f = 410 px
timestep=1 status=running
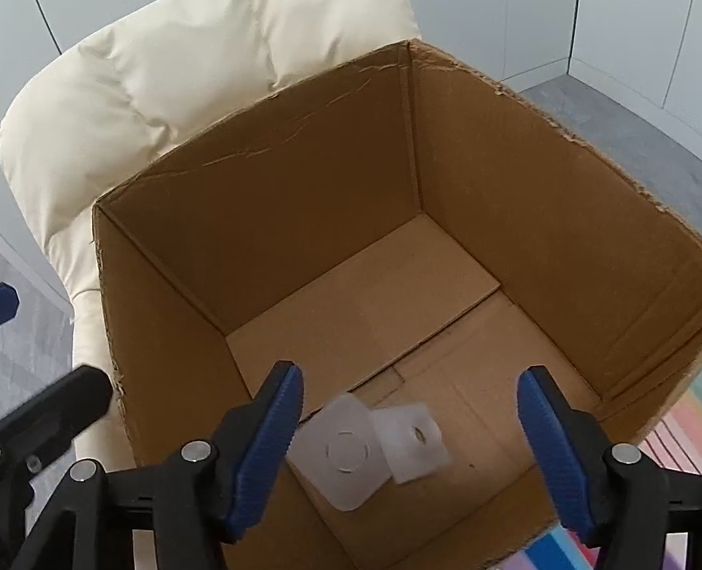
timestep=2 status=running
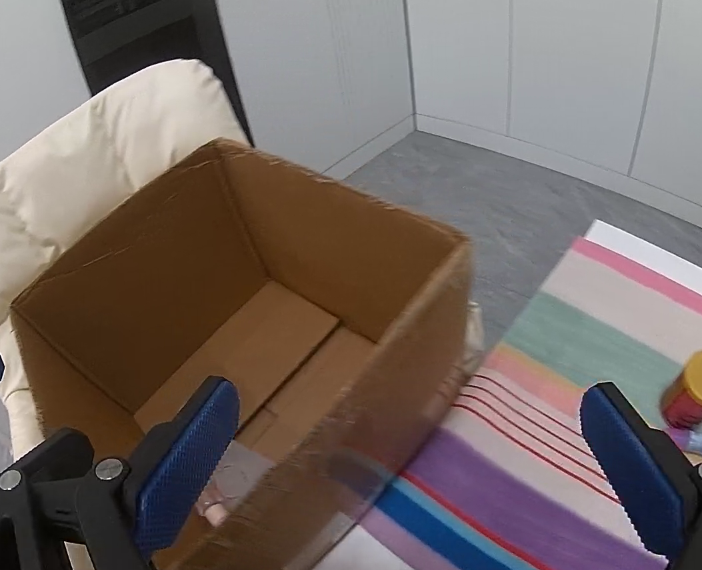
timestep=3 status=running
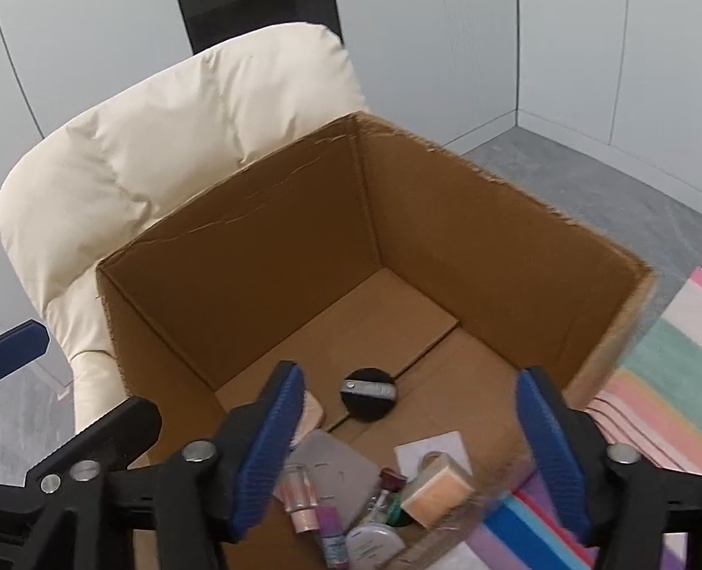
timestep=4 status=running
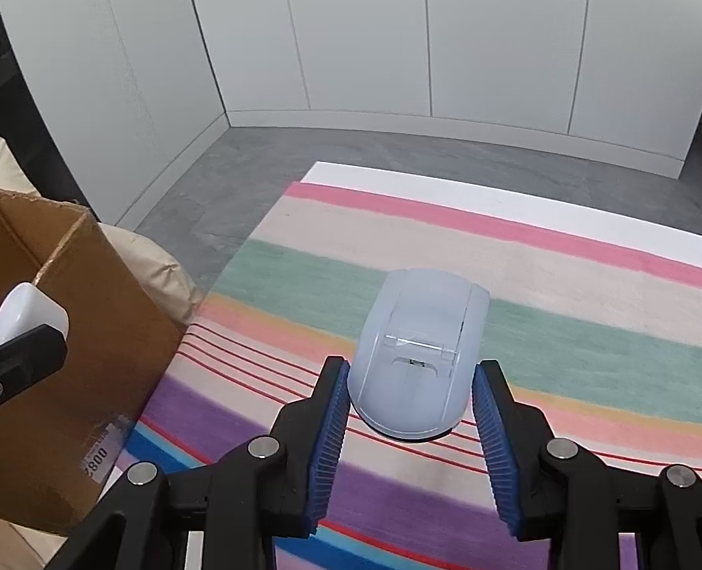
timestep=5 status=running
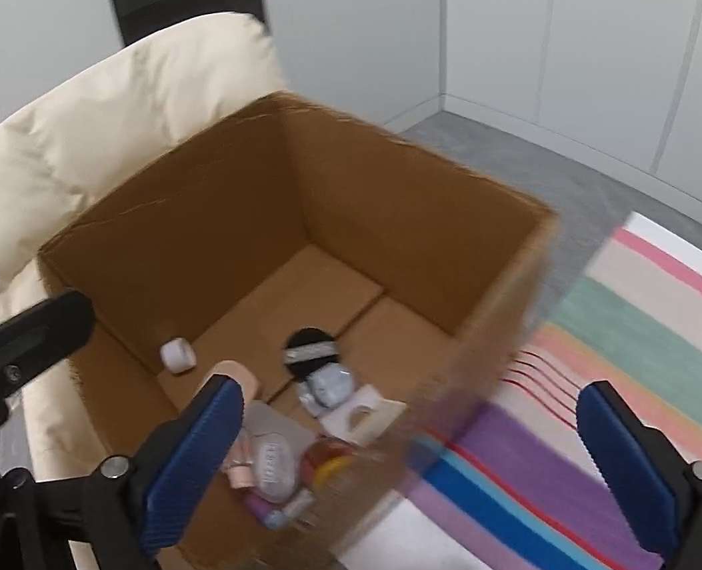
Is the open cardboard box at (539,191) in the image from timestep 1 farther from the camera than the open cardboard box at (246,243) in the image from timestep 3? no
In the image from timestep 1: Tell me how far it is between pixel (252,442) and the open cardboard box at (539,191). 23.8 centimetres
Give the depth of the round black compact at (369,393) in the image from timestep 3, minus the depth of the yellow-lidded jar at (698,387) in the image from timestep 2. 14.4 centimetres
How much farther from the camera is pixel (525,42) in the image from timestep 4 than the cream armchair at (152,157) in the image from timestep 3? 51.6 centimetres
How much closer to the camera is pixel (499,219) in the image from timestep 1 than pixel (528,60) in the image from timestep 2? 77.1 centimetres
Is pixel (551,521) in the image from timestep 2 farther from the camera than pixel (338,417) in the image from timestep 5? no
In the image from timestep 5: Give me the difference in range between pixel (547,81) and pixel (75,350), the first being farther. 104.2 centimetres
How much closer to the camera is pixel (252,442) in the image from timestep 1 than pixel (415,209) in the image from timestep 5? 24.1 centimetres
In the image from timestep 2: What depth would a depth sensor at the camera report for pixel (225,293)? 49.1 centimetres
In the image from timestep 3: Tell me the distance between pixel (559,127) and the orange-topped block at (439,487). 146.6 centimetres
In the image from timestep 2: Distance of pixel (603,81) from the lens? 94.6 centimetres
